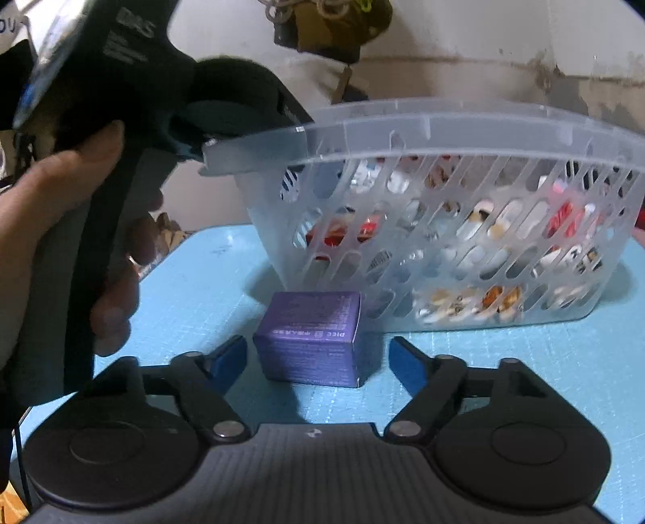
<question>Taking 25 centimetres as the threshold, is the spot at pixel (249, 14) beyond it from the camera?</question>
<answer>yes</answer>
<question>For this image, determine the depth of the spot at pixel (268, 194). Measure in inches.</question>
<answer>5.4 inches</answer>
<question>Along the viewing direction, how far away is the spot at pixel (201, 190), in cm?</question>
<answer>88.4 centimetres</answer>
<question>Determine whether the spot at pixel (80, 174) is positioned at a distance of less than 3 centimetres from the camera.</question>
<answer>no</answer>
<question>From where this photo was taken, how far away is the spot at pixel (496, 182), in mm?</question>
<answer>108 millimetres</answer>
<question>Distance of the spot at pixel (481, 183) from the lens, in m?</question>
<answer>0.111 metres</answer>
